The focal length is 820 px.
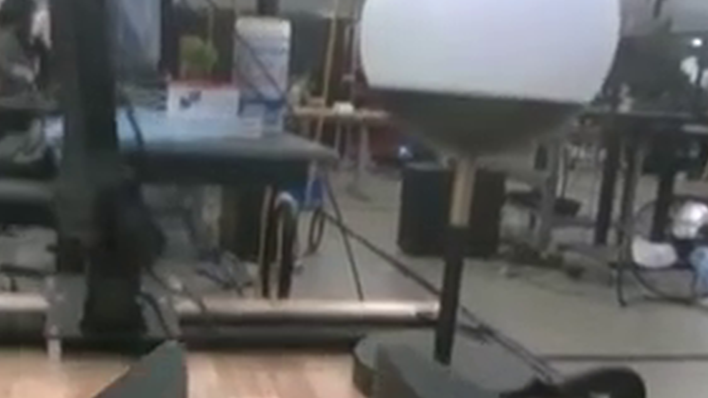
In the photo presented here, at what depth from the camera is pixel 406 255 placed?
16.920 feet

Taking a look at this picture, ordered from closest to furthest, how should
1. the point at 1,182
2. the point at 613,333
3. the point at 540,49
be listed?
the point at 540,49 → the point at 1,182 → the point at 613,333

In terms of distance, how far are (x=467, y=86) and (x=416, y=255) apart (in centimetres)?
461.7

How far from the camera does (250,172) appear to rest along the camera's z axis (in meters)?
1.35

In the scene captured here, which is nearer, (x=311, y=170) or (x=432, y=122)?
(x=432, y=122)

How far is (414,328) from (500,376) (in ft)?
0.55

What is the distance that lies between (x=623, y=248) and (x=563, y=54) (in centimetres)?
451.8

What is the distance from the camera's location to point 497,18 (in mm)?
680

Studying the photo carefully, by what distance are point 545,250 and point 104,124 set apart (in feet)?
15.44

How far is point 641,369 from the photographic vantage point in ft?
12.19

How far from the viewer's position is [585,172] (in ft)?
18.30

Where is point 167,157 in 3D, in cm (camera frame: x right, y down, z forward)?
(-29.9, -6.7, 128.6)

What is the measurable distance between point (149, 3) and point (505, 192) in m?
4.34

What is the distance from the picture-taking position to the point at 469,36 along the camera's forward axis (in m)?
0.68

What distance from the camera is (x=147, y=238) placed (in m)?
0.73

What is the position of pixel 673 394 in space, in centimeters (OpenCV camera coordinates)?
(122.8, 77.0, 343.6)

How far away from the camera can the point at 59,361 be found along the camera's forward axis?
2.273ft

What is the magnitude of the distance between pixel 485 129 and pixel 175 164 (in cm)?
72.2

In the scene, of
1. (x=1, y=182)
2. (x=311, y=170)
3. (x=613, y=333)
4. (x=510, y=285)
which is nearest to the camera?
(x=1, y=182)

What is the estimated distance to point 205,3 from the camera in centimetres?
170.4

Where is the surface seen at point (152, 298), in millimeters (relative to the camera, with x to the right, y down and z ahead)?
(-198, 98, 783)

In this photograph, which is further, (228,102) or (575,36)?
(228,102)
